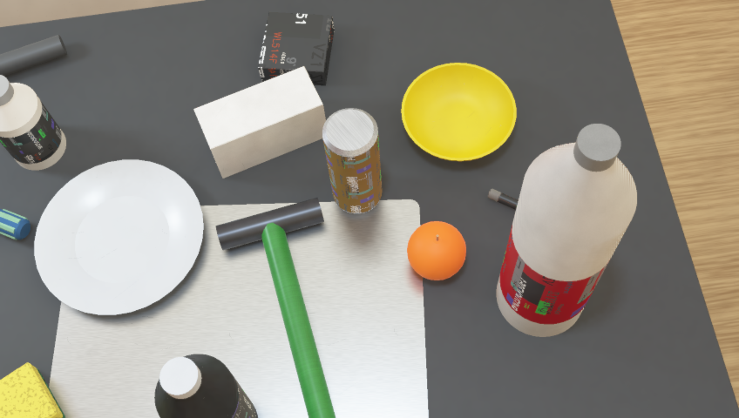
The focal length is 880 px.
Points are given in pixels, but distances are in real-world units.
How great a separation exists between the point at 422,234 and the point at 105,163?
1.182 feet

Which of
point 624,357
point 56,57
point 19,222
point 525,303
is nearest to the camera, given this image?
point 525,303

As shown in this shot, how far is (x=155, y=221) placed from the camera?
0.940m

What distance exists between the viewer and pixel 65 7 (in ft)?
3.914

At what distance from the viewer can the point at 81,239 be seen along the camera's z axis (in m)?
0.935

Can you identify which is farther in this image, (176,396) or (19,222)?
(19,222)

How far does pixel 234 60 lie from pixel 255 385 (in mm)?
389

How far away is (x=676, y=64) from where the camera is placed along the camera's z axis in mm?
1763

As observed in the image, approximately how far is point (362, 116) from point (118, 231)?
0.301 m

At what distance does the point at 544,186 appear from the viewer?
65.9cm

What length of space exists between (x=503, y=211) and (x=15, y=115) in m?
0.514

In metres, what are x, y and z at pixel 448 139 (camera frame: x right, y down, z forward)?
(0.087, -0.076, 0.969)

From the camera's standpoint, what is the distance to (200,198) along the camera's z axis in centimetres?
95.5

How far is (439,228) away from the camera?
87.0 centimetres

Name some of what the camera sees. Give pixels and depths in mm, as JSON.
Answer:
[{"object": "can", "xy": [353, 159], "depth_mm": 827}, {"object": "plate", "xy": [118, 237], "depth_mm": 934}, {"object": "bottle", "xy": [565, 232], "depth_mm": 660}, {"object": "hammer", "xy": [288, 290], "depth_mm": 877}]

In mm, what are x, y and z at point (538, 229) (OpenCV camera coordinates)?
(130, 16, 676)

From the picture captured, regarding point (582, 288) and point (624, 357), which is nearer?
point (582, 288)

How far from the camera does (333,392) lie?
857 mm
